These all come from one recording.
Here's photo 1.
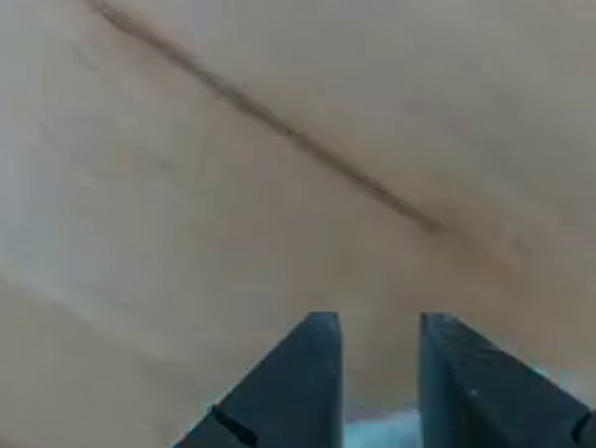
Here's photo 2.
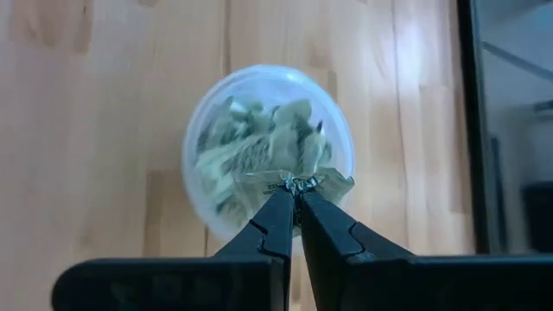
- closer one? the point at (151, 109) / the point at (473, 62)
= point at (151, 109)
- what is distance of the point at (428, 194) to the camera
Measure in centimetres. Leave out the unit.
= 34.1
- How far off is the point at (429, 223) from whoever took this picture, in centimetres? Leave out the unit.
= 33.6
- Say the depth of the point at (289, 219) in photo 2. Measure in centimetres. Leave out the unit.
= 7.8
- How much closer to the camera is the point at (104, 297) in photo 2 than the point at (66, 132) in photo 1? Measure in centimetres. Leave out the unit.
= 7.4
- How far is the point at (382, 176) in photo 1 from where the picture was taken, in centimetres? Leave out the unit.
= 11.1
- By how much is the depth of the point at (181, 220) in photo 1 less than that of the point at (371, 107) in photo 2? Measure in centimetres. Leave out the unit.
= 20.0
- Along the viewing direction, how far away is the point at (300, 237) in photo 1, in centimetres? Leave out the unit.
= 11.3
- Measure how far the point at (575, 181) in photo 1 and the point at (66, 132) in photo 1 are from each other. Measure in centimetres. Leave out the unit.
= 7.1
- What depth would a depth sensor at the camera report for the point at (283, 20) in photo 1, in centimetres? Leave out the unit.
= 10.7
